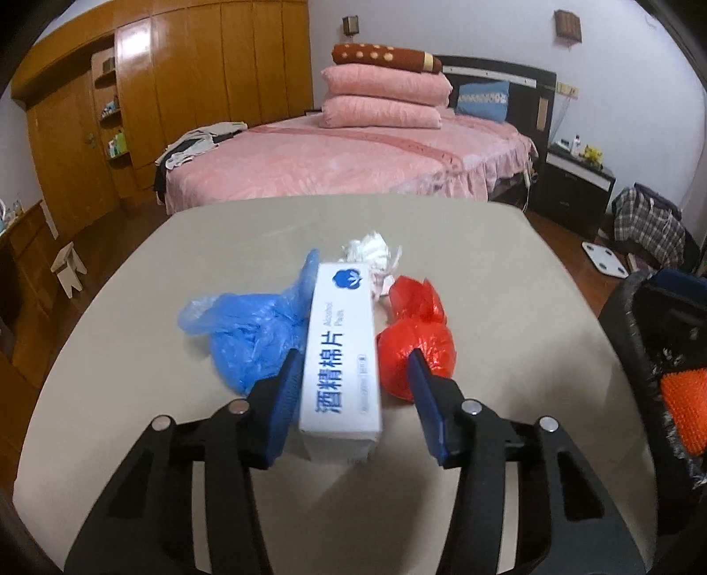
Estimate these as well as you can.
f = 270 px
**the spot at (242, 333) or the spot at (353, 173) nearer to camera**
The spot at (242, 333)

**is the spot at (345, 356) closer than 5 cm to the camera**
No

**What distance separates the spot at (149, 419) from the camera? (in centimeters) No need to be exact.**
13 cm

**From this vantage point, how far off is the spot at (168, 135)? (in centimeters) No need to be exact.**
193 cm

**Distance of the spot at (484, 293) relative to the spot at (345, 356)? (in centimeters) No need to be exact.**
16 cm

